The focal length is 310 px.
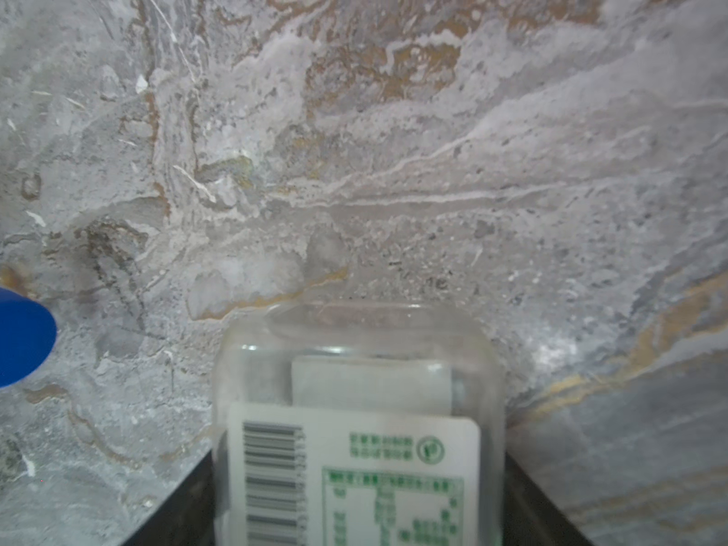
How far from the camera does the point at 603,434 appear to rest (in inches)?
3.53

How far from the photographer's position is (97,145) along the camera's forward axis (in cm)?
12.3

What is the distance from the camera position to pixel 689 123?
7.9cm

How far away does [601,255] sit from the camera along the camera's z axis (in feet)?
0.28

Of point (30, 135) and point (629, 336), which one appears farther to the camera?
point (30, 135)

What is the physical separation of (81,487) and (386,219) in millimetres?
185

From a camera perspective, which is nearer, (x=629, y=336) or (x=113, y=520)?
(x=629, y=336)

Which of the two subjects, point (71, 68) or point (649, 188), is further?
point (71, 68)

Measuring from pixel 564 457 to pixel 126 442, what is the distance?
6.71 inches

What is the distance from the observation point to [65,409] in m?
0.14

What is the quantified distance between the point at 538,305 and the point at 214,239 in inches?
4.41

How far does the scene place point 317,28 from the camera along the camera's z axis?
98 millimetres

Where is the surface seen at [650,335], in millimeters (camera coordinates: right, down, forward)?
(77, 16, 85)

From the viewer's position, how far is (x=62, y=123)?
0.417 ft

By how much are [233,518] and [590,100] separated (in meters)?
0.13

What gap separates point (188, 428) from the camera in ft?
0.41

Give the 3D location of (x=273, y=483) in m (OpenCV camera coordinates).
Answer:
(-0.018, 0.039, 0.061)
